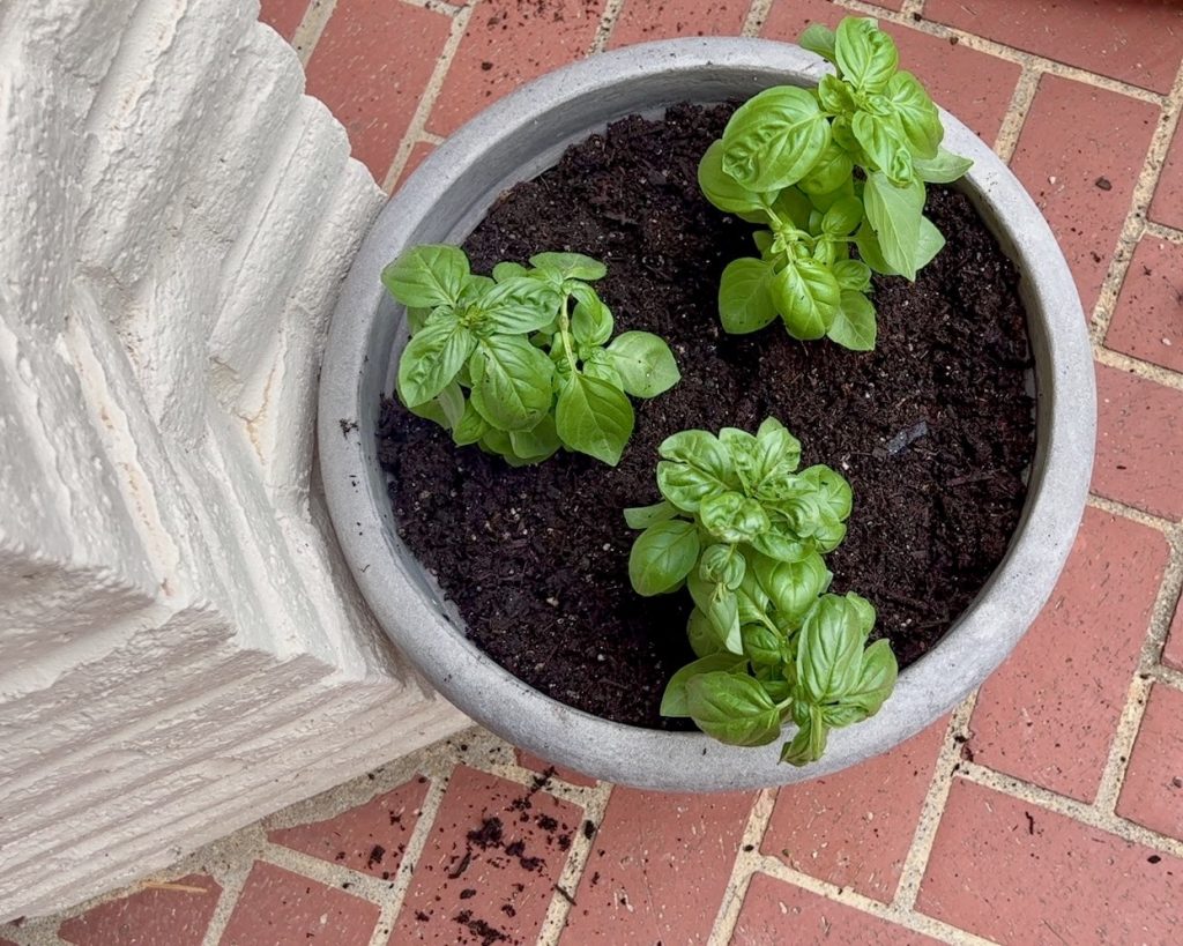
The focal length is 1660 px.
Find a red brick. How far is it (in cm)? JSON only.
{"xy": [1074, 662], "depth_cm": 116.8}
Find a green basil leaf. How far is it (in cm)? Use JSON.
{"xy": [774, 139], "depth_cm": 84.3}
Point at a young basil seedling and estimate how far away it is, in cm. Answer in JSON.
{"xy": [759, 590], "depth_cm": 84.5}
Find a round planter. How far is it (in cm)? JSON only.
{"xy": [466, 205], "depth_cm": 99.0}
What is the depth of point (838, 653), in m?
0.82
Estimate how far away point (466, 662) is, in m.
0.92
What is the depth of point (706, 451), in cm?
83.8
